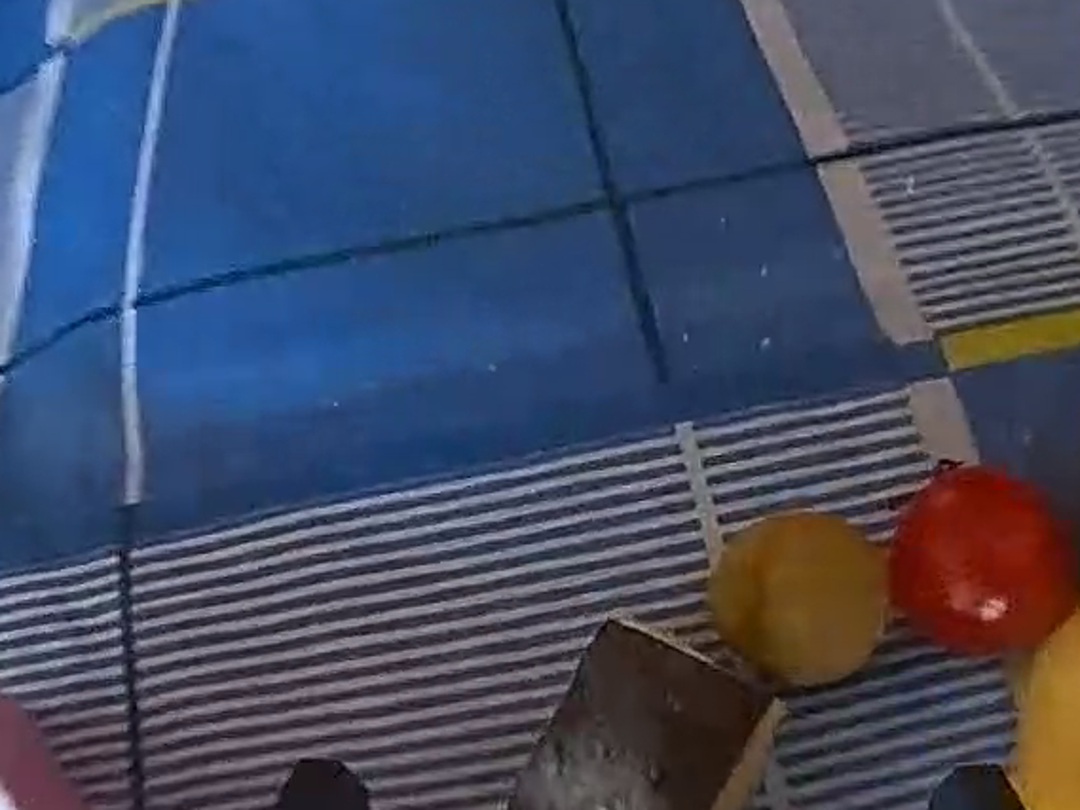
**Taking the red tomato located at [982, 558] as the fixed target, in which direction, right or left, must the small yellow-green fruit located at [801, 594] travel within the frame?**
right

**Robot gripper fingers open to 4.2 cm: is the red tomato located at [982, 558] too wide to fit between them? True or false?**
false

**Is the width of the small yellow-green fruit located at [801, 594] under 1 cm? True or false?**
false

